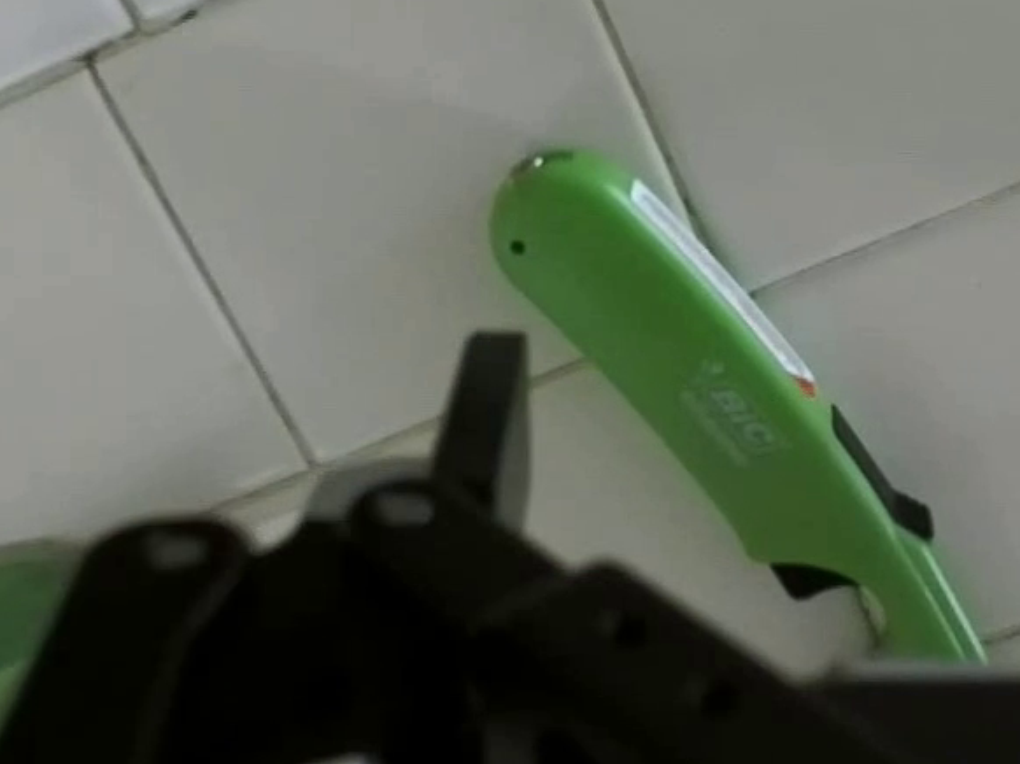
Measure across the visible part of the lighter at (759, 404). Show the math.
True size ≈ 3.7 cm
Endpoints: (684, 470), (806, 364)
Size in the image = √((806 − 684)² + (470 − 364)²) = 162 px
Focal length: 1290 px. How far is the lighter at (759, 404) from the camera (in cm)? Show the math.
Depth = focal length × true size / size in the image = 1290 × 3.7 / 162 = 29.5 cm
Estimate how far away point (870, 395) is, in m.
0.316
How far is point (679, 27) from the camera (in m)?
0.288
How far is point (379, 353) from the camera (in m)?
0.312
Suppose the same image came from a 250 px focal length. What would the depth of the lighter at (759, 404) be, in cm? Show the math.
Depth = focal length × true size / size in the image = 250 × 3.7 / 162 = 5.7 cm
